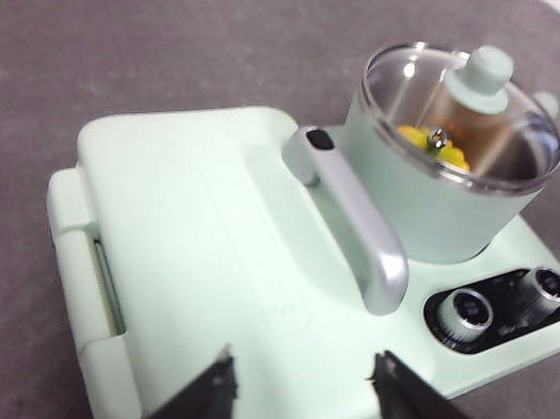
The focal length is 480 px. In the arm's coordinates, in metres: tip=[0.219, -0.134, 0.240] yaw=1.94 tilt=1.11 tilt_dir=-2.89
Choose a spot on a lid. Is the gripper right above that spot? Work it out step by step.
Lid: pixel (461, 123)
Where the gripper would land: below the image
Error right in the image: about 0.129 m
Error up in the image: about 0.251 m
Image right, in the arm's axes = (cos(yaw), sin(yaw)) = (cos(1.94), sin(1.94)) = (-0.361, 0.933)
Image up, in the arm's axes = (-sin(yaw), cos(yaw)) = (-0.933, -0.361)
Move = error right * image right + error up * image up = 0.129 * (-0.361, 0.933) + 0.251 * (-0.933, -0.361) = (-0.281, 0.030) m
Goal = tip + move = (0.219, -0.134) + (-0.281, 0.030) = (-0.062, -0.104) m
Length of the move = sqrt((-0.281)^2 + 0.030^2) = 0.283 m
Lined up (within 0.02 m)? 0.283 >= 0.02, so no
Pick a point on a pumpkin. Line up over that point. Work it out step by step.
Pumpkin: pixel (429, 138)
Where the gripper would land: below the image
Error right in the image: about 0.110 m
Error up in the image: about 0.247 m
Image right, in the arm's axes = (cos(yaw), sin(yaw)) = (cos(1.94), sin(1.94)) = (-0.361, 0.933)
Image up, in the arm's axes = (-sin(yaw), cos(yaw)) = (-0.933, -0.361)
Move = error right * image right + error up * image up = 0.110 * (-0.361, 0.933) + 0.247 * (-0.933, -0.361) = (-0.270, 0.013) m
Goal = tip + move = (0.219, -0.134) + (-0.270, 0.013) = (-0.051, -0.121) m
Length of the move = sqrt((-0.270)^2 + 0.013^2) = 0.270 m
Lined up before the move (within 0.02 m)? 0.270 >= 0.02, so no
